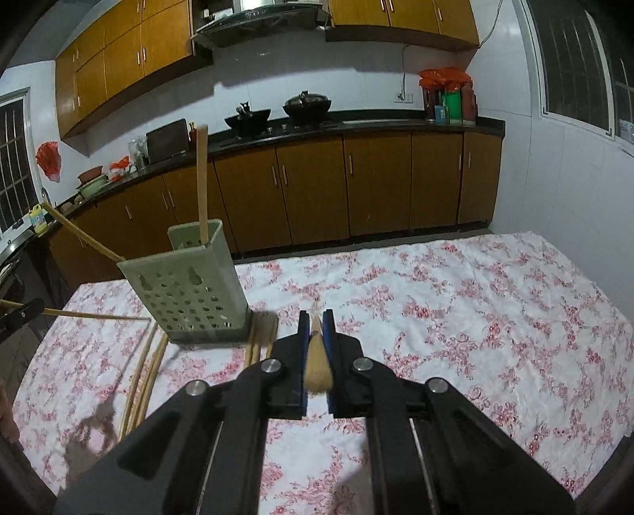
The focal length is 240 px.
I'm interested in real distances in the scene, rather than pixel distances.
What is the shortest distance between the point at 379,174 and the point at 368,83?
0.867 meters

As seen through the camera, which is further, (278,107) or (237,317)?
(278,107)

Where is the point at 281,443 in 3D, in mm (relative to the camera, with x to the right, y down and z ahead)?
(-33, 175, 179)

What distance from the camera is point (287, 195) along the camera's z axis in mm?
1426

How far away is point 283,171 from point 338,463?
54.45 inches

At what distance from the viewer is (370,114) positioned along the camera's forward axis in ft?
5.370

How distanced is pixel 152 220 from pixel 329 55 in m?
1.808

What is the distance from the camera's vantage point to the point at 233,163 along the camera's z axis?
1.294 m

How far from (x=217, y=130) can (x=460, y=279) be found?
197.4 cm

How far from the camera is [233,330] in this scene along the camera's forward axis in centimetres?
28.4

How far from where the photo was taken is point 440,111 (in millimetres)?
1380

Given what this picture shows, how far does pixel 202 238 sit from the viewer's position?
206mm

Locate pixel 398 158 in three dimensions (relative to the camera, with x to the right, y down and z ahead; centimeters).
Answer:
(49.5, -59.9, 131.3)

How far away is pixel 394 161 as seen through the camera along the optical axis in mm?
1326

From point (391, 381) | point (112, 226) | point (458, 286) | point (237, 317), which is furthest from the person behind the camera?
point (112, 226)

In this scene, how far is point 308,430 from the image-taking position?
0.623 ft

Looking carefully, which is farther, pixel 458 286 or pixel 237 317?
pixel 458 286
